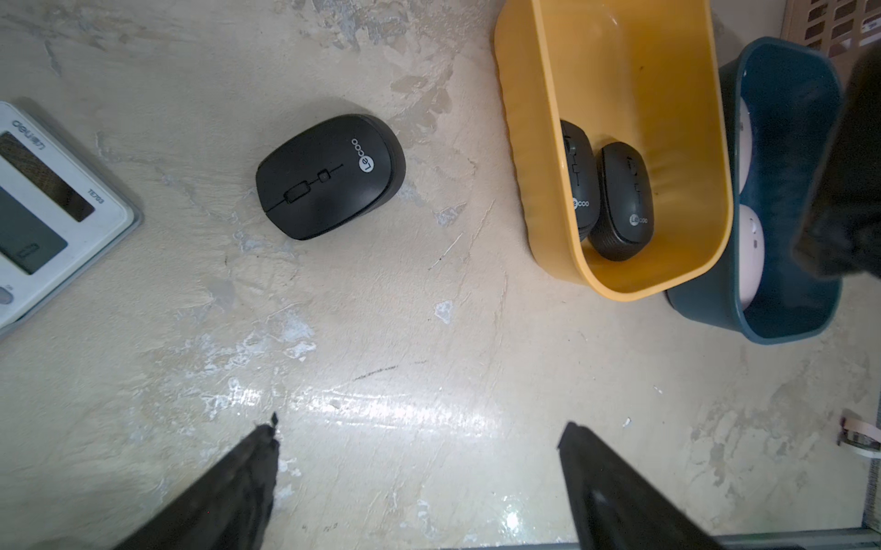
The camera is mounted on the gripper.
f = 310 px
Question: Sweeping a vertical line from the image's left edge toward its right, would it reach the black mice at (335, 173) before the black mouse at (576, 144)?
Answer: yes

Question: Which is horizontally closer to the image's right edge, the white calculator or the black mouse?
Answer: the black mouse

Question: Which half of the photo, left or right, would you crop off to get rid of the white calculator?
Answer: left

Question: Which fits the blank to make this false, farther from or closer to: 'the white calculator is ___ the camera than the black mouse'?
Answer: farther from

